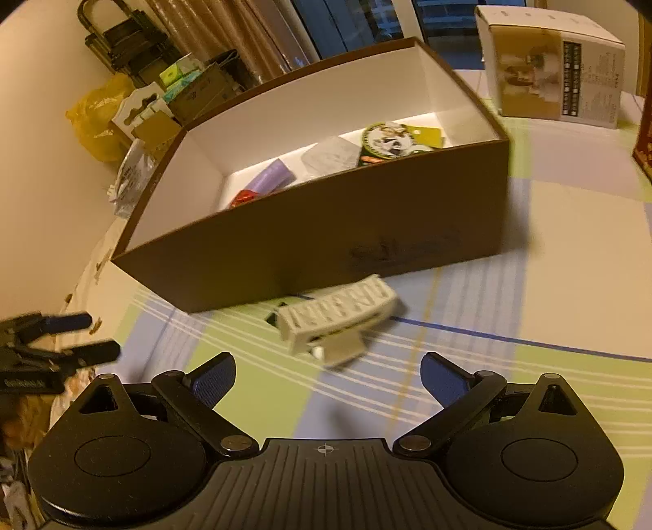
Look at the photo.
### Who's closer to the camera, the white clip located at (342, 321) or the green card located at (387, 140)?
The white clip

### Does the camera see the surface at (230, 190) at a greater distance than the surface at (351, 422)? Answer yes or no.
Yes

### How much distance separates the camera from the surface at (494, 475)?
4.3 centimetres

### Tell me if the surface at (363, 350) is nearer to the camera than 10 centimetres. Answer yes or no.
No

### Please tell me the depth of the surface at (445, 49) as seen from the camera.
177.5 centimetres

